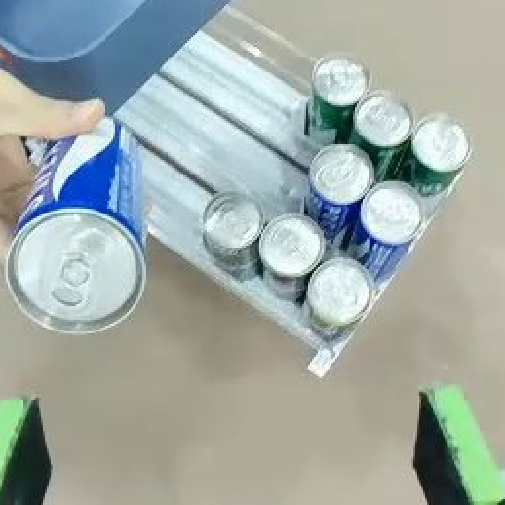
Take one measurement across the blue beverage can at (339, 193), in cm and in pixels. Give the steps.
Actual size ≈ 4.6 cm
Endpoints: (308, 180), (360, 203)
Size in pixels = sqrt((360 - 308)^2 + (203 - 180)^2) = 57 px
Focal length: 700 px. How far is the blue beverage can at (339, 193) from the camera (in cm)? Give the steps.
Depth = focal length * actual size / size in pixels = 700 * 4.6 / 57 = 56.5 cm
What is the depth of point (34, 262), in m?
0.25
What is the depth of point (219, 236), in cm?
56.8
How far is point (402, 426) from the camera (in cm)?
62.2
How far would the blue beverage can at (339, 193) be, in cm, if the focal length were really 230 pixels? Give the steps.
Depth = focal length * actual size / size in pixels = 230 * 4.6 / 57 = 18.6 cm
